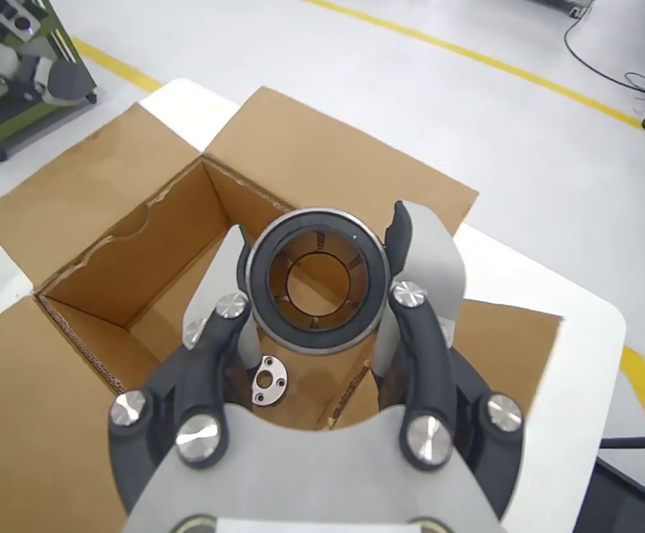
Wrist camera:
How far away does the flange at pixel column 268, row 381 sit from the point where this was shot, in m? 0.407 meters.
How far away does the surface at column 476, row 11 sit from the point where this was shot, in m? 2.088 meters.
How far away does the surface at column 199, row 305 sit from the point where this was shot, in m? 0.097 meters.
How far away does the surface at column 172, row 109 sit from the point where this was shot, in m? 0.601 meters.
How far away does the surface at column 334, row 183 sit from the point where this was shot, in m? 0.325 meters.
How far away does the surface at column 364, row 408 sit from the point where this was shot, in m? 0.249 meters.
